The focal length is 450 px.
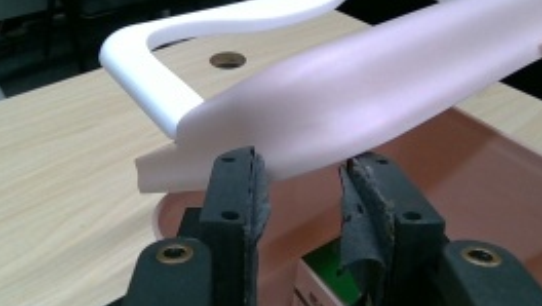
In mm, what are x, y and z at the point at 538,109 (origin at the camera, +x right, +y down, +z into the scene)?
(320, -51, 537)

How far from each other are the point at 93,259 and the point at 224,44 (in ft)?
1.29

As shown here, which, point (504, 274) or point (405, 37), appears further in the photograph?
point (405, 37)

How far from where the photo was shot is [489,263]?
0.222 ft

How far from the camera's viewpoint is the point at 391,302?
79 mm

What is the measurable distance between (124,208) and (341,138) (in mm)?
323

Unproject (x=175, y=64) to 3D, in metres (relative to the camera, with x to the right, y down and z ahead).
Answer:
(-0.127, -0.118, 0.596)

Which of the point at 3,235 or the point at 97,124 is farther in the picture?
the point at 97,124

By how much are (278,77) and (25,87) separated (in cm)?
181.8

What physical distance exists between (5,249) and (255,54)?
0.40 meters

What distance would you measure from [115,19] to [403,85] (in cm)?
133.0

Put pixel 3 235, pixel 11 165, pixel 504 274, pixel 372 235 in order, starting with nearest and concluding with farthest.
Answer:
pixel 504 274
pixel 372 235
pixel 3 235
pixel 11 165

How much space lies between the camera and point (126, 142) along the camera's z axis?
46.7 centimetres

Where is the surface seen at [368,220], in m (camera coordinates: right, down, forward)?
(0.020, 0.014, 0.089)

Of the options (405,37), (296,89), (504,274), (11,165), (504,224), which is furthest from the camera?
(11,165)

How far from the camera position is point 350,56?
115 mm

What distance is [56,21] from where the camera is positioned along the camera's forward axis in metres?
1.90

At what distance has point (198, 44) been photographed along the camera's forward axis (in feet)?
2.12

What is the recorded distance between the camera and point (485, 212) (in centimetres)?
31.3

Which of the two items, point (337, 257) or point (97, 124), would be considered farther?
point (97, 124)

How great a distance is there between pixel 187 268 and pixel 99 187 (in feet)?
1.24

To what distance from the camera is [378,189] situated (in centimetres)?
8.7

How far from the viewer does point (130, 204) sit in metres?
0.40
